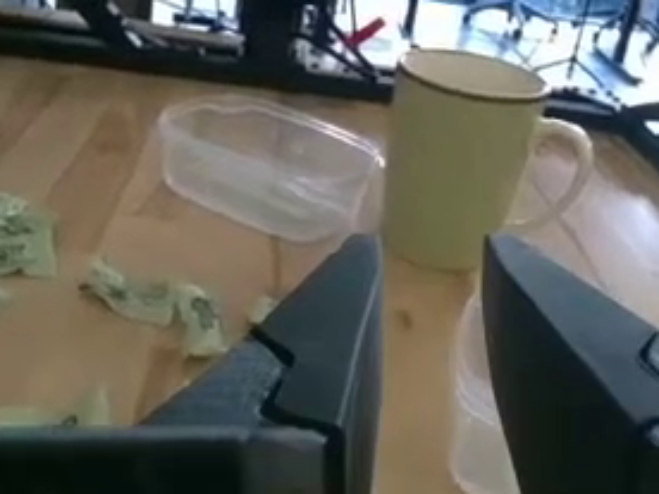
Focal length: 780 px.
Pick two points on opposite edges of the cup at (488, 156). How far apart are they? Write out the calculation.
Physical span ≈ 13.1 cm
Edges: (476, 266), (500, 59)
Span in pixels = √((500 − 476)² + (266 − 59)²) = 208 px
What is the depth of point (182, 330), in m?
0.381
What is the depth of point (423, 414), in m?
0.352
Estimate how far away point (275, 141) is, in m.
0.562
